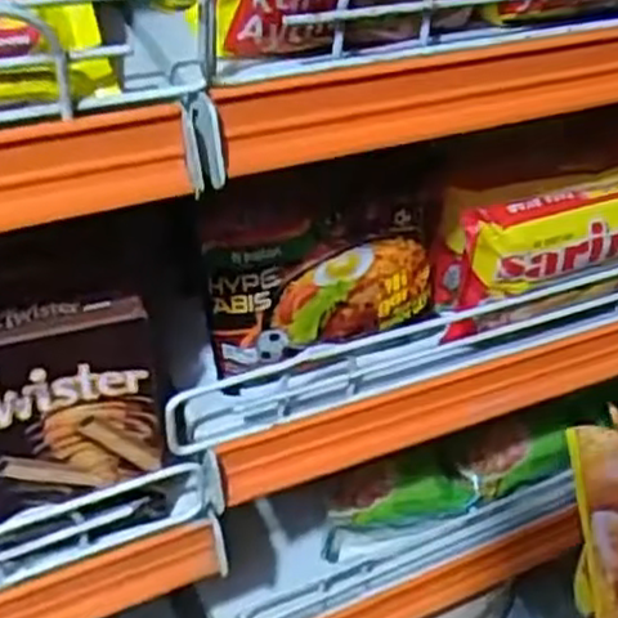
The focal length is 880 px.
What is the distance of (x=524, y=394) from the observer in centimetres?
54.0

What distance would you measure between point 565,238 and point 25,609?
1.118 feet

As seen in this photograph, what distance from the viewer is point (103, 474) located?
457 millimetres

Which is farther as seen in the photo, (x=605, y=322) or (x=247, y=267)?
(x=605, y=322)

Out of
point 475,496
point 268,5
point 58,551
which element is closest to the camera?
point 268,5

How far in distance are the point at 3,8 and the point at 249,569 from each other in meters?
0.46

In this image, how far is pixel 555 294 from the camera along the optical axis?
50.4cm

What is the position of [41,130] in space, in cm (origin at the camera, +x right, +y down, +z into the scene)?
(-9.6, -6.5, 32.1)

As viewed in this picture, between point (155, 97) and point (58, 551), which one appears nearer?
point (155, 97)

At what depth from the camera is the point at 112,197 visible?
1.113 feet

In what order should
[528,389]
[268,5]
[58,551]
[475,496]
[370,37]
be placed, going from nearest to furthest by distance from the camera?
[268,5] → [370,37] → [58,551] → [528,389] → [475,496]

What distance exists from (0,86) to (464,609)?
1.797 ft

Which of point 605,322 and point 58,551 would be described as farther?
point 605,322

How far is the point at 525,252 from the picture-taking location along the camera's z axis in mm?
468

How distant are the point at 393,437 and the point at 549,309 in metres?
0.12

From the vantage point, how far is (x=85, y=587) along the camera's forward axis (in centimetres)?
48.2

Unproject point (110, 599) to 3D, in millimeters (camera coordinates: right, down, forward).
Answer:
(-104, 152, 490)

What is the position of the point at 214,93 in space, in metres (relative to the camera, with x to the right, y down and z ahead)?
(-0.037, -0.084, 0.339)

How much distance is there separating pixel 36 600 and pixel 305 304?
201 millimetres

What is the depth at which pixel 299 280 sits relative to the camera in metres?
0.46

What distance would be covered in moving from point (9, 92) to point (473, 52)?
0.628 feet

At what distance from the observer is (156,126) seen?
1.099 feet

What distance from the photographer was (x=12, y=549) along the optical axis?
45.2 cm
